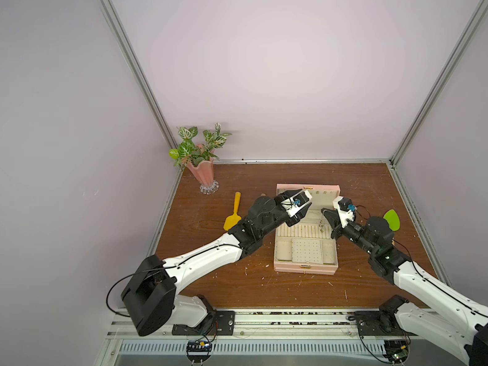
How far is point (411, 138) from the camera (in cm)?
110.3
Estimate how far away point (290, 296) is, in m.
0.810
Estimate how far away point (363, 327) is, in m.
0.741
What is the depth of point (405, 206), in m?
1.060
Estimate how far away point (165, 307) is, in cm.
42.7
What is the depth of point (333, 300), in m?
0.801
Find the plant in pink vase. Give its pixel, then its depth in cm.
(194, 153), 96.6 cm
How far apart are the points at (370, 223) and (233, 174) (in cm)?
77.7
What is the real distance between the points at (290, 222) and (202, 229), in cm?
49.3
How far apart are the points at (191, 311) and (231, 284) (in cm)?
28.5
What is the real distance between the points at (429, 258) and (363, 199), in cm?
34.5
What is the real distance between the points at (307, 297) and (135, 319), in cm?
56.3
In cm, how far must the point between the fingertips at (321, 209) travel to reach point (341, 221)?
10.4
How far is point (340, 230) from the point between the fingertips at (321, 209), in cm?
10.8
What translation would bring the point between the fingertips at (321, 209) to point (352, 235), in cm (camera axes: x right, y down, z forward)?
7.0, 6.8, -9.5
